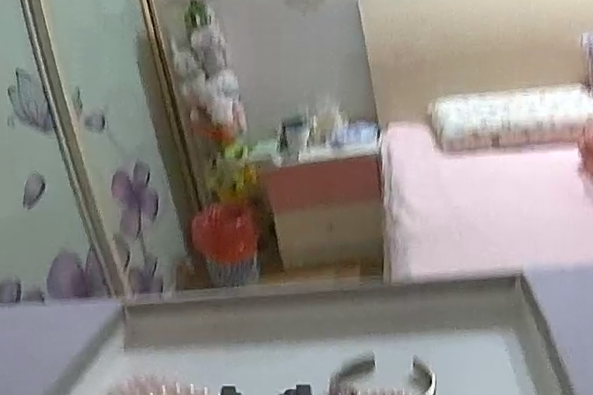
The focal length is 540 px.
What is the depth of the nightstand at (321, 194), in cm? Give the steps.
Actual size ≈ 45.9 cm
Edge pixels: (317, 148), (327, 263)
Apparent size = sqrt((327 - 317)^2 + (263 - 148)^2) = 115 px
Depth = focal length * actual size / apparent size = 540 * 45.9 / 115 = 215.5 cm
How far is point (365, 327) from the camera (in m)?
0.397
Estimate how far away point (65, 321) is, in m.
0.529
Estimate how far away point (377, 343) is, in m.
0.385
